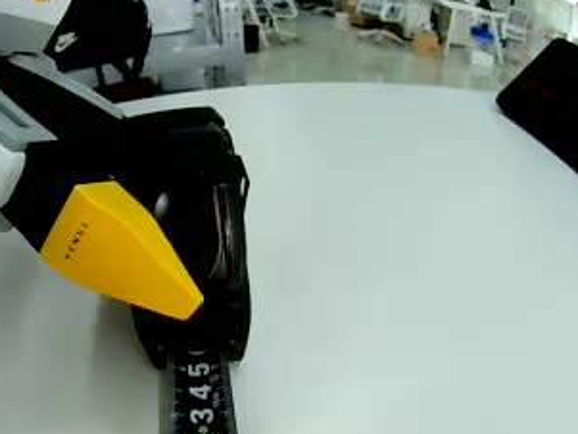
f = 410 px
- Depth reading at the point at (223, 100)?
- Roughly 43cm.
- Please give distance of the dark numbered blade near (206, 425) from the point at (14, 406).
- Roughly 9cm.
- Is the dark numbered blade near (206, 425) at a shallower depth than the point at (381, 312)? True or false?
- True.
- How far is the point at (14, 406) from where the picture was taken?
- Roughly 13cm.
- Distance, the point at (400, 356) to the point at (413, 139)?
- Roughly 24cm.
